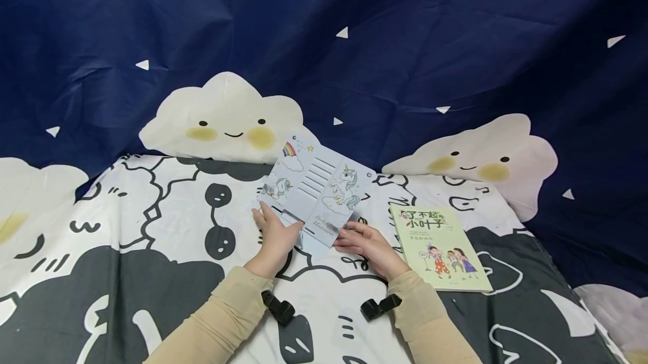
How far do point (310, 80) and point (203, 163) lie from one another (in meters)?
0.37

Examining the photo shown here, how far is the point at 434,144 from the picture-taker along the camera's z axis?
2.473 ft

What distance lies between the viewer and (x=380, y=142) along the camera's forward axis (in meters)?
0.62

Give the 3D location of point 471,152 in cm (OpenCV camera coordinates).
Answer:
(39.2, -8.8, 69.0)

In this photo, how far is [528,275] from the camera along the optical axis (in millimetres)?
519

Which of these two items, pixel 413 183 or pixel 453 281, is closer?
pixel 453 281

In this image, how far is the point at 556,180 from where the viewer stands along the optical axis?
0.58 m

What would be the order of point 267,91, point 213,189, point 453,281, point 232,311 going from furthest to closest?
point 213,189, point 267,91, point 453,281, point 232,311

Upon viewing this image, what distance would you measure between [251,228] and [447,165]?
54.4 centimetres

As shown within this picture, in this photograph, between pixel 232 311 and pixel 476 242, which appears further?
pixel 476 242

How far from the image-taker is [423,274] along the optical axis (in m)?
0.48

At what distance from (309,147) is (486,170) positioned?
0.51 m

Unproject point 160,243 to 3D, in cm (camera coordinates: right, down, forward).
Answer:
(-31.8, 13.4, 47.8)

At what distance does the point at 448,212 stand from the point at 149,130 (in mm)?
762

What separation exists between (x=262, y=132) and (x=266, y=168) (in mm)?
110

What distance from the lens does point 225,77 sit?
1.703 ft

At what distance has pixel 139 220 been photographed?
0.51m

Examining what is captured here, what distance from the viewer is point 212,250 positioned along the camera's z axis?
1.572ft

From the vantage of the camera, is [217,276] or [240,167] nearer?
[217,276]

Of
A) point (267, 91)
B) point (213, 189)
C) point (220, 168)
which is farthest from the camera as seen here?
point (220, 168)

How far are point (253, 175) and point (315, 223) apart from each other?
0.25m

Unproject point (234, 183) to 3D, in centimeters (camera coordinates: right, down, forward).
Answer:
(-22.7, 0.3, 63.0)

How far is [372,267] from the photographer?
0.49 metres
